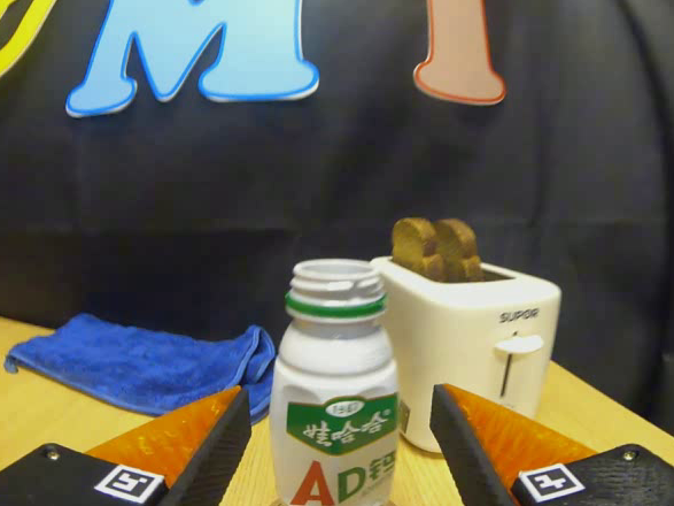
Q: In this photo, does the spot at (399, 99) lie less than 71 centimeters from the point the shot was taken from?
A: Yes.
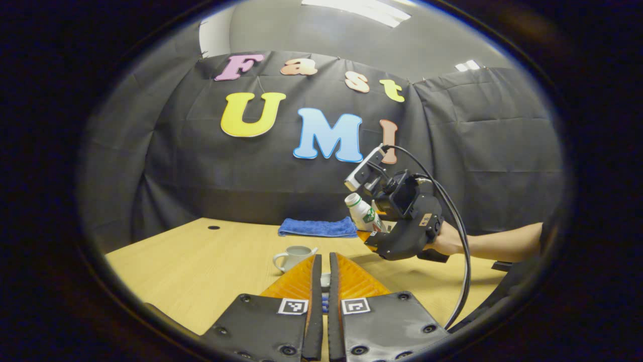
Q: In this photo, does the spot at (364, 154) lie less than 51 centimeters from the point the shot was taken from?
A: No.
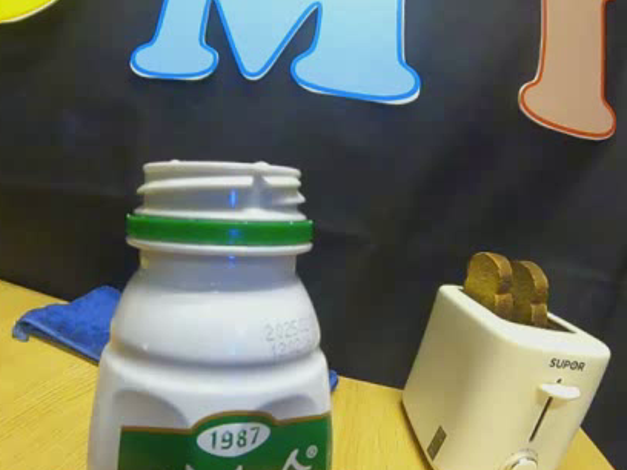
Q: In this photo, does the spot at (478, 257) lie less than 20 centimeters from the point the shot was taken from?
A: No.
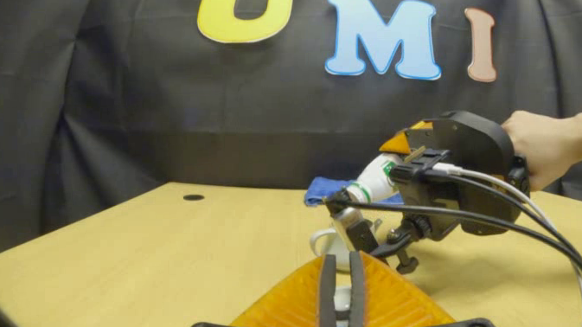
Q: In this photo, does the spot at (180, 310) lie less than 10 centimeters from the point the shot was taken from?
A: No.
